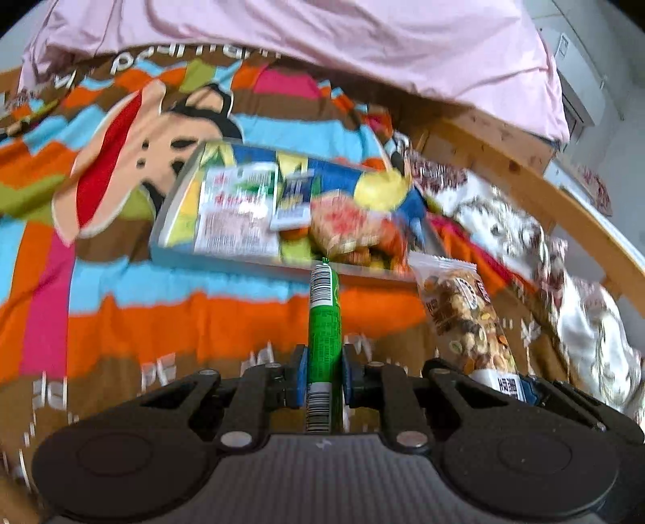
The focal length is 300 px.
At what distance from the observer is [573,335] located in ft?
0.93

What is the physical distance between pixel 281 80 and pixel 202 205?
36.2 centimetres

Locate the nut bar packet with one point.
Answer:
[463,318]

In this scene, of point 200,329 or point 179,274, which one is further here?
point 179,274

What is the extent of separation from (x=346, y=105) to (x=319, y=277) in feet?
1.81

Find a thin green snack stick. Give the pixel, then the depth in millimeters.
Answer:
(323, 322), 157 millimeters

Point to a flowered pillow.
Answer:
[584,306]

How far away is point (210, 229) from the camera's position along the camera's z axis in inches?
12.62

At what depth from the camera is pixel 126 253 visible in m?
0.26

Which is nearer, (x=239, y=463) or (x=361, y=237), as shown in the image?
(x=239, y=463)

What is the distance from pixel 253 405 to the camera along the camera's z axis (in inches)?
2.88

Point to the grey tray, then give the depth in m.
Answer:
(226, 262), 0.276 m

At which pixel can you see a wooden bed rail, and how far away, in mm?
(564, 201), 390 mm

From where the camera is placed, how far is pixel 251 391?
0.08 metres

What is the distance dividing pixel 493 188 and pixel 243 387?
1.882 ft

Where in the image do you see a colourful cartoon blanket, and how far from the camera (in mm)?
(100,315), 194 mm

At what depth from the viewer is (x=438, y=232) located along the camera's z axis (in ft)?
1.37

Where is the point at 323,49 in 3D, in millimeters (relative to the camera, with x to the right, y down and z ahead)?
(-1, -510, 516)

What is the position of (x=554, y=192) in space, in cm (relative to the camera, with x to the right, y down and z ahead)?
(41.9, -16.1, 40.9)

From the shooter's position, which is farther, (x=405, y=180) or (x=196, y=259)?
(x=405, y=180)

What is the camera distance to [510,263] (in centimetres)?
38.1

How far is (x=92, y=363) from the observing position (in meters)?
0.16

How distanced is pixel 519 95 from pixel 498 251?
53.7cm
